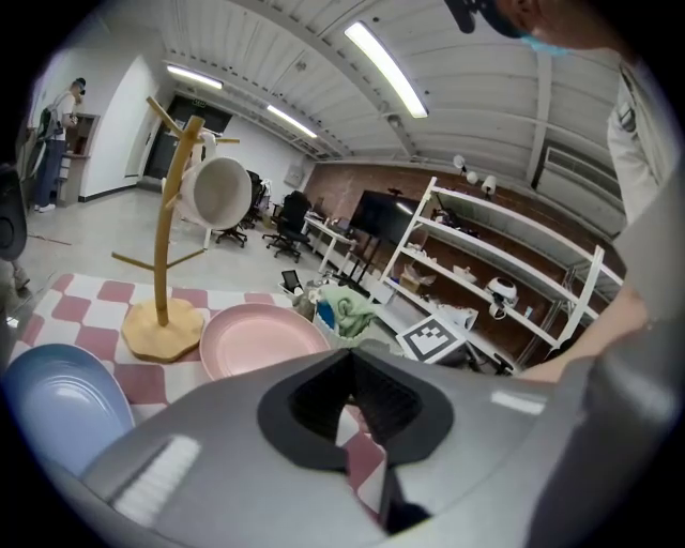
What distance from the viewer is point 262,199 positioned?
3.223 metres

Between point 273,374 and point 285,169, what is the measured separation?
575.9 centimetres

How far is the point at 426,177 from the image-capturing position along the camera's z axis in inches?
95.19

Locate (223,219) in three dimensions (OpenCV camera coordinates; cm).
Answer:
(-18.6, -8.0, 20.4)

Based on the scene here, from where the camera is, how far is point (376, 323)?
213.0cm

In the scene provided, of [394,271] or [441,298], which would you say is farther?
[394,271]

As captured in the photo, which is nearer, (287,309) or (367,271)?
(287,309)

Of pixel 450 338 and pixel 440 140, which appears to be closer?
pixel 450 338

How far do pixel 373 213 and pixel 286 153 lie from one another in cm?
388.7

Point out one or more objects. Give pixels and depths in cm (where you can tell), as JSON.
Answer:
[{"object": "blue plate", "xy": [55, 402]}, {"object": "pink plate", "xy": [262, 338], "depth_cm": 30.8}]

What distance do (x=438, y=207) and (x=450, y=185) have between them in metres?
0.474

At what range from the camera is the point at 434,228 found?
178.6 cm

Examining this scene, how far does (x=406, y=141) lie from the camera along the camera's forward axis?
226.9 centimetres

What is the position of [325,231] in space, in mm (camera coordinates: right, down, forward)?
(-366, -754, 2906)

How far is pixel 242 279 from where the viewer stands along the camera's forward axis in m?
1.613

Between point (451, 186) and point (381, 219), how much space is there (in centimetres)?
127.9

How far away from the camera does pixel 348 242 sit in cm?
291.7

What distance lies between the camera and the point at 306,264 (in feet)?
9.820
